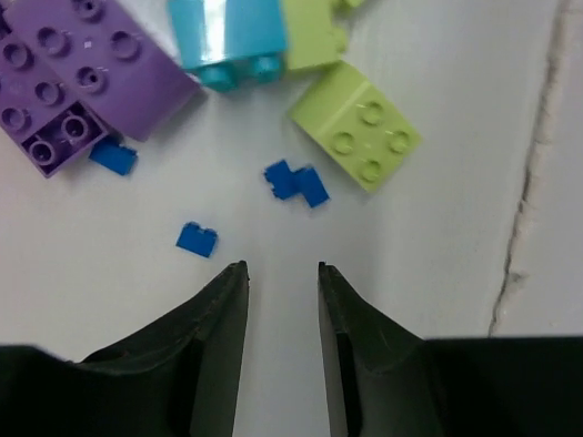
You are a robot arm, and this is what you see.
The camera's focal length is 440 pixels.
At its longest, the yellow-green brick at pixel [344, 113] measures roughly 2 inches.
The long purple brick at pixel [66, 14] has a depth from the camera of 5 inches.
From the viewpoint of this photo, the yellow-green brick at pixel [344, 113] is 7 inches away.
